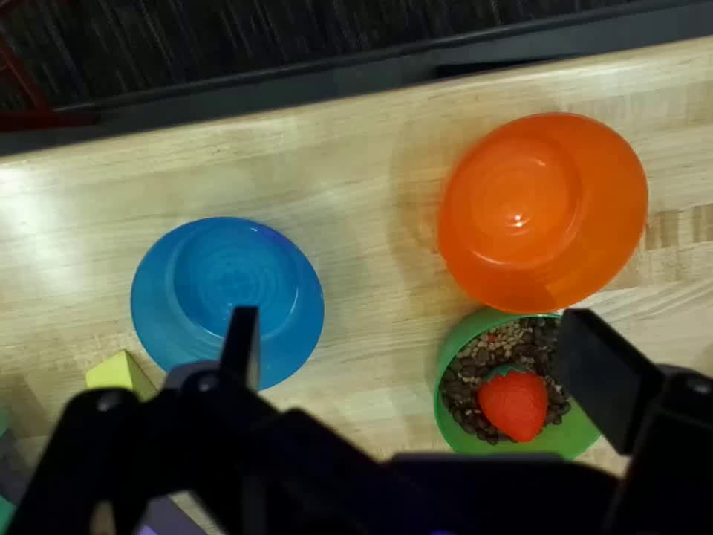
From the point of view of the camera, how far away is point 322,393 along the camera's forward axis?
408mm

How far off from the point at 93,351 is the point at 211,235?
0.419 ft

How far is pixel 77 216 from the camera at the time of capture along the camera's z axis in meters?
0.348

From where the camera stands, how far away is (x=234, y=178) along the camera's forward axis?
1.141 feet

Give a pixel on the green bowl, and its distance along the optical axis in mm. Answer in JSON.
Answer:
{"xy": [460, 432], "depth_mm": 391}

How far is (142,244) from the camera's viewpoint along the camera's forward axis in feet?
1.175

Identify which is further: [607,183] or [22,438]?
[22,438]

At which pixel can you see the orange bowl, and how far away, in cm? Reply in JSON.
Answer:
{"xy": [538, 216], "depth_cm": 37.3}

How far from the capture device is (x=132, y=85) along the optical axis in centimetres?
117.4

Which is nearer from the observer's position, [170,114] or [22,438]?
[22,438]

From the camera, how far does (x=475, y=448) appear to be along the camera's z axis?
1.268 ft

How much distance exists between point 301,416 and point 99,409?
1.50 inches

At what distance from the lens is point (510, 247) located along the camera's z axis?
0.378m

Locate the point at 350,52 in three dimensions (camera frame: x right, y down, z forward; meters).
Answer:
(-0.013, -0.469, 1.191)

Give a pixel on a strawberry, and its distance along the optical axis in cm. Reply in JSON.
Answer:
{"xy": [514, 407], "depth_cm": 36.3}

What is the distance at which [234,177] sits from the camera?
348 millimetres

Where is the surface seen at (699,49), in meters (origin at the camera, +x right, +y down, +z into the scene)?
(0.204, -0.131, 0.346)

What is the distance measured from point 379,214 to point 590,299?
0.163 m

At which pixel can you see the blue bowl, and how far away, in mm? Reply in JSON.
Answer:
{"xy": [223, 278], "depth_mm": 367}

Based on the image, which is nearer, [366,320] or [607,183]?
[607,183]

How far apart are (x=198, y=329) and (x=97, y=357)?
8.1 centimetres
